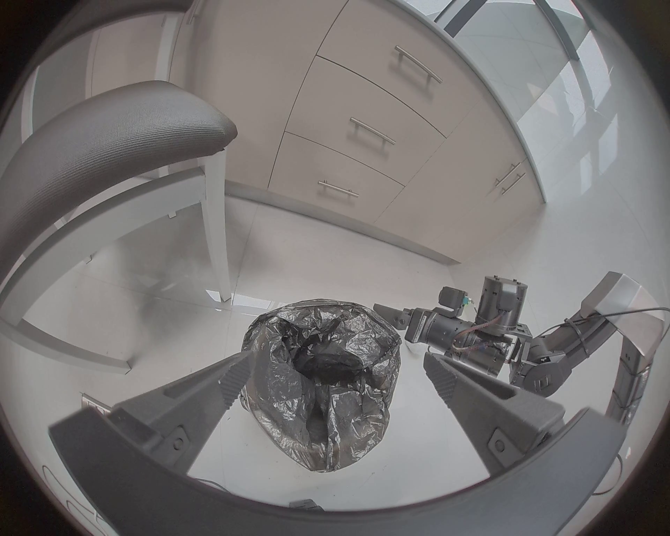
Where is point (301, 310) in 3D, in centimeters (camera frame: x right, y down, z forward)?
(-5.3, 6.6, 28.0)

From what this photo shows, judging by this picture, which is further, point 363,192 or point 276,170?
point 363,192

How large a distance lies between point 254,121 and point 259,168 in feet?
0.499

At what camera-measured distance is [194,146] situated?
0.111m

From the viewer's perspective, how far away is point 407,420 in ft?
1.608

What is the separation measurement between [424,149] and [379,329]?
0.565 meters

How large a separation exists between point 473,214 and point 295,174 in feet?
2.681

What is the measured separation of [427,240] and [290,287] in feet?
2.413

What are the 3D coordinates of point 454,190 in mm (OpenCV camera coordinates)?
(484, -317, 613)

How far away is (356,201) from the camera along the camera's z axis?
0.669 metres

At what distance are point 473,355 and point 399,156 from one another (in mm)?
576

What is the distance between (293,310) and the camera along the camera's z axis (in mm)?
275

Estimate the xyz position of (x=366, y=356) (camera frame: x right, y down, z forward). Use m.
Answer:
(0.052, 0.141, 0.272)

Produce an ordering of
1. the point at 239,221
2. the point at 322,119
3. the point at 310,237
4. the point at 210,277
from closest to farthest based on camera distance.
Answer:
the point at 322,119
the point at 210,277
the point at 239,221
the point at 310,237

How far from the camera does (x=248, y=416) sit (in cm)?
33.1

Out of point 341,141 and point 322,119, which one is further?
point 341,141

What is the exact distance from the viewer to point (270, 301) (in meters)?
0.518

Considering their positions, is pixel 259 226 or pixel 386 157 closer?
pixel 386 157

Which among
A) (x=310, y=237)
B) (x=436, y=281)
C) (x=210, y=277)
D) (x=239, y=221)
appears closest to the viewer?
(x=210, y=277)

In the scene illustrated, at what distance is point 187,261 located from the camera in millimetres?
449

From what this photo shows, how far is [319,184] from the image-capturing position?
1.892ft

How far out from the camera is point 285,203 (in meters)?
0.710

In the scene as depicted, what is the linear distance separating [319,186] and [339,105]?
27.5cm
